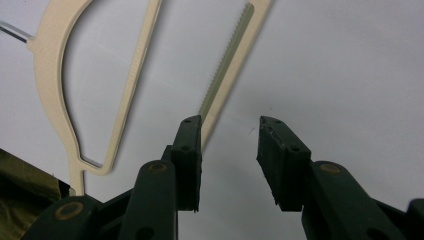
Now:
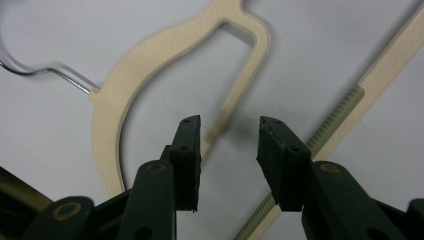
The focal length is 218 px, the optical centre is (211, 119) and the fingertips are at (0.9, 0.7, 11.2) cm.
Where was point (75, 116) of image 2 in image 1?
[19, 65]
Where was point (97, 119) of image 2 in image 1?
[38, 65]
